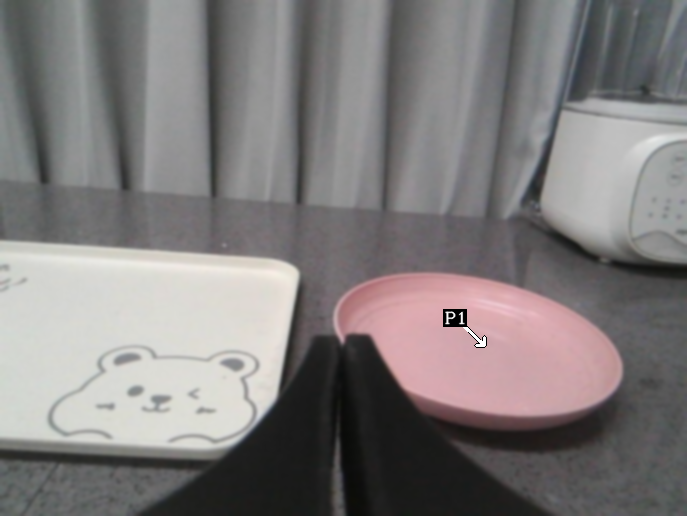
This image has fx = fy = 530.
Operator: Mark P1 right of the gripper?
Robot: Yes
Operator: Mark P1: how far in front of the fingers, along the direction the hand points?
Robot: 0.248 m
